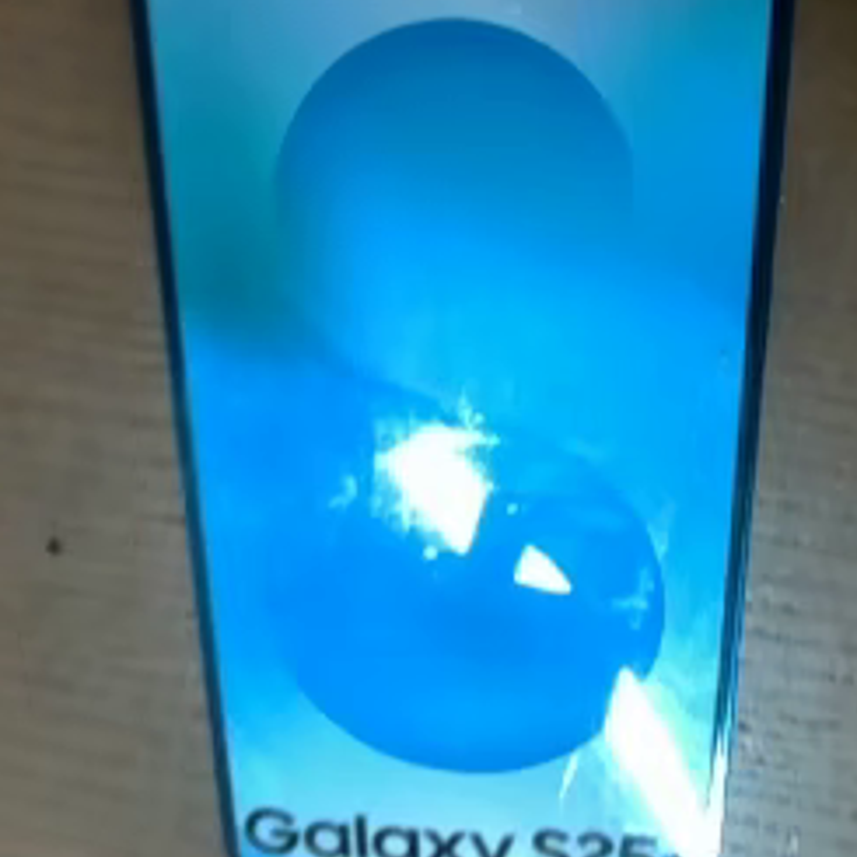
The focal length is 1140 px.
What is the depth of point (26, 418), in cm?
16.2
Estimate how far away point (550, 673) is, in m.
0.158
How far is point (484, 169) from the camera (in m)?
0.134
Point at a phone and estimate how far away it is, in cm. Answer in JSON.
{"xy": [459, 5], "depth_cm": 12.8}
